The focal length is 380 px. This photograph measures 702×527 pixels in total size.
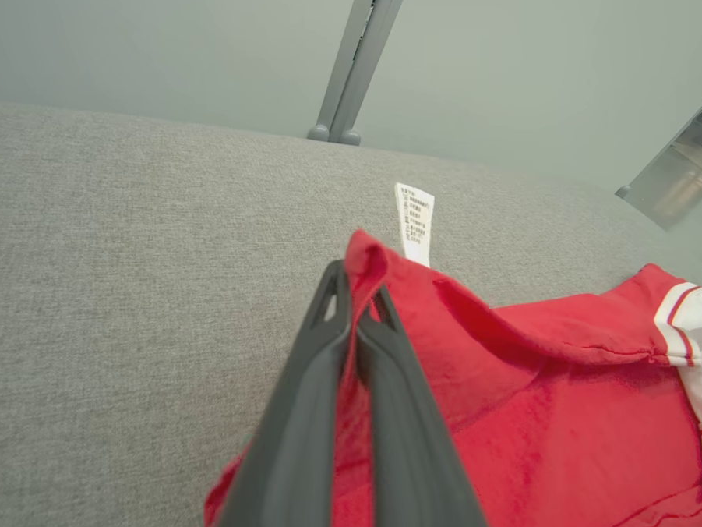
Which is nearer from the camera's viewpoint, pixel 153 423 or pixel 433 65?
pixel 153 423

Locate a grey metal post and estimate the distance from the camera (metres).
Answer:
(360, 58), 0.604 metres

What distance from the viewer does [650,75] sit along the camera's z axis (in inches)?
32.79

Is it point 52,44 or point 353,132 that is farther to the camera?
point 353,132

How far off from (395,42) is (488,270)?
1.586ft

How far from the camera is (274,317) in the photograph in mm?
189

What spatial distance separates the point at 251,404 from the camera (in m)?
0.156

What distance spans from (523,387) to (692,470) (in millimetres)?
123

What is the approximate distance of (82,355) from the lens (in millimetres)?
145

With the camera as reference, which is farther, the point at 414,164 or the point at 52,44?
the point at 52,44

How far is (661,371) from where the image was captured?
275mm

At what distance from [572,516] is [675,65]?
3.498 feet

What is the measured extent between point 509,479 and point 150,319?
18.0 cm

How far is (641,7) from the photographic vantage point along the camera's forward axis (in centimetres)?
69.7

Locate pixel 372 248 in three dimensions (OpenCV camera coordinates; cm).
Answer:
(0.5, -0.4, 9.9)

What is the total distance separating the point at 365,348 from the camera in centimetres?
7.8

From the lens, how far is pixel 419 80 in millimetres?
669

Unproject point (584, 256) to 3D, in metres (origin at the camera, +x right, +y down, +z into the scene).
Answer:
(0.228, -0.007, 0.376)
